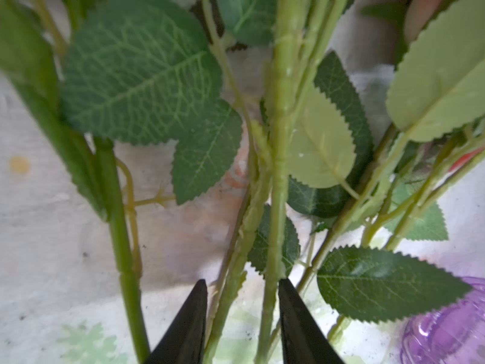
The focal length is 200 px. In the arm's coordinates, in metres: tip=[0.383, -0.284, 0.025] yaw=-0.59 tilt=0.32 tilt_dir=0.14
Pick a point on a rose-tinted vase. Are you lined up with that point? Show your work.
Rose-tinted vase: at (454, 335)
Spot straight below the gripper: (242, 281)
Gap right in the picture ≈ 0.134 m
Gap up in the picture ≈ -0.051 m
Picture right, in the arm's axes = (cos(yaw), sin(yaw)) = (cos(-0.59), sin(-0.59)) = (0.831, -0.556)
Picture up, in the arm's axes = (-sin(yaw), cos(yaw)) = (0.556, 0.831)
Move = gap right * picture right + gap up * picture up = 0.134 * (0.831, -0.556) + (-0.051) * (0.556, 0.831) = (0.083, -0.117) m
Goal = tip + move = (0.383, -0.284) + (0.083, -0.117) = (0.466, -0.401) m
Distance to move = sqrt(0.083^2 + (-0.117)^2) = 0.143 m
Lined up (within 0.02 m)? 0.143 >= 0.02, so no
